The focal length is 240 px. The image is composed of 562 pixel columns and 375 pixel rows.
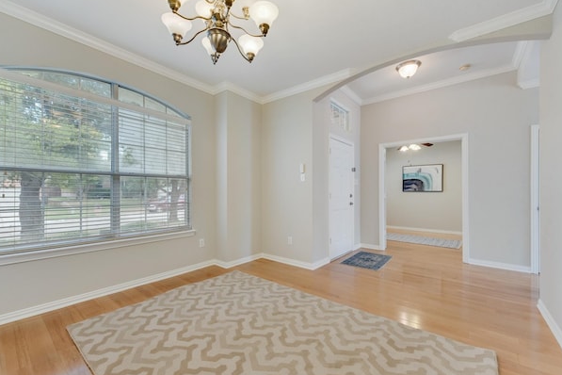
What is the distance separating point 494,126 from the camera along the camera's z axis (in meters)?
3.70

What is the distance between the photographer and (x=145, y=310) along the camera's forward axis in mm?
2278

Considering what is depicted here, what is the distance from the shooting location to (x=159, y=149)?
3.21 meters

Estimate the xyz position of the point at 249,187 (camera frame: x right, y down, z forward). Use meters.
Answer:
(-0.52, 0.00, 4.02)

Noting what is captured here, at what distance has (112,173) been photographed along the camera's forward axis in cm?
273

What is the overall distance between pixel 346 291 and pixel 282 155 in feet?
7.27

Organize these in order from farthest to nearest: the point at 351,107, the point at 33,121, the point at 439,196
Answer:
the point at 439,196 → the point at 351,107 → the point at 33,121

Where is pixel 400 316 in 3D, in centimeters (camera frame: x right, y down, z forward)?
(110, 119, 222)

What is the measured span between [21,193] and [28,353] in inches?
53.5

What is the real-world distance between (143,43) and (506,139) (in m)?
4.99

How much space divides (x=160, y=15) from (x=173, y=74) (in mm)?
1099

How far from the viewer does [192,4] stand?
7.02ft

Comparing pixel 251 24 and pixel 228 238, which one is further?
pixel 228 238

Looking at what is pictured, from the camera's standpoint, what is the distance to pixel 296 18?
2282mm

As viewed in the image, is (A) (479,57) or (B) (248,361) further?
(A) (479,57)

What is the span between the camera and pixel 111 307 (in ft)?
7.71

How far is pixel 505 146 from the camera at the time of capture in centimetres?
361

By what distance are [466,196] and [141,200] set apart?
4768mm

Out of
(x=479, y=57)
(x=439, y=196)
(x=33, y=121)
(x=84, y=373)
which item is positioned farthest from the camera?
(x=439, y=196)

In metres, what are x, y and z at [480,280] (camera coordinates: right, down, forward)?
(2.55, 1.19, 3.10)

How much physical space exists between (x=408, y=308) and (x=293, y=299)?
1.13m

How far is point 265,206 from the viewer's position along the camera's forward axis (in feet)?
13.7

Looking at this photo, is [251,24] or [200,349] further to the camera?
[251,24]
